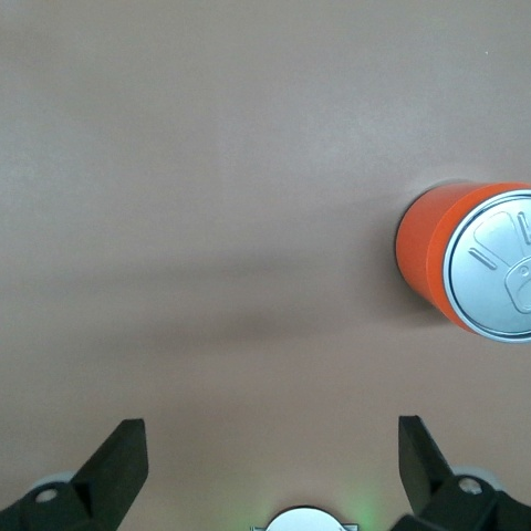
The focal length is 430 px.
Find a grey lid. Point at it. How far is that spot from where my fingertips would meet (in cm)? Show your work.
Where the fingertips would meet: pixel (273, 423), depth ≈ 16.4 cm
Grey lid: pixel (521, 260), depth ≈ 44.9 cm
Ahead = object depth - fingertip depth = 44.9 - 16.4 = 28.5 cm
Right of the fingertips ≈ 24.3 cm
Down from the fingertips ≈ -6.7 cm
Straight-line distance = √(ahead² + right² + down²) = √(28.5² + 24.3² + (-6.7)²) = 38.0 cm
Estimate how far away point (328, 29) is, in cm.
58.9
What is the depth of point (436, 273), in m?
0.467
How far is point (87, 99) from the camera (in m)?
0.612
